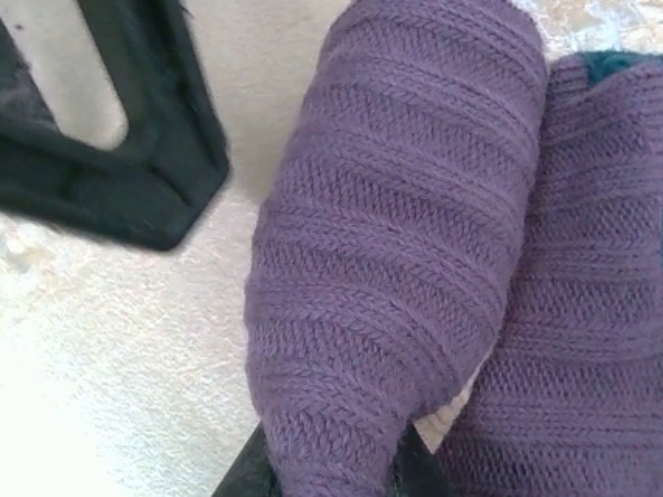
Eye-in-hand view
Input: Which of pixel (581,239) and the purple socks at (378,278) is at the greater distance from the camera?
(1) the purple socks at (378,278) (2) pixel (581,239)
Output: (2)
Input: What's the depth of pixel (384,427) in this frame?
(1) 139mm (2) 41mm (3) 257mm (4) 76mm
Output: (4)
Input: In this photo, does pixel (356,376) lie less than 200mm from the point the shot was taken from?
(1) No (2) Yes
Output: (2)
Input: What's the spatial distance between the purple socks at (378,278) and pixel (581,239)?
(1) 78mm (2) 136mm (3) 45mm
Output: (3)
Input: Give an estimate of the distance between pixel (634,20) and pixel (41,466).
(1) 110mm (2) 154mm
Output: (2)
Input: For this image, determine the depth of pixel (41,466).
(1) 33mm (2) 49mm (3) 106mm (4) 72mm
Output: (3)
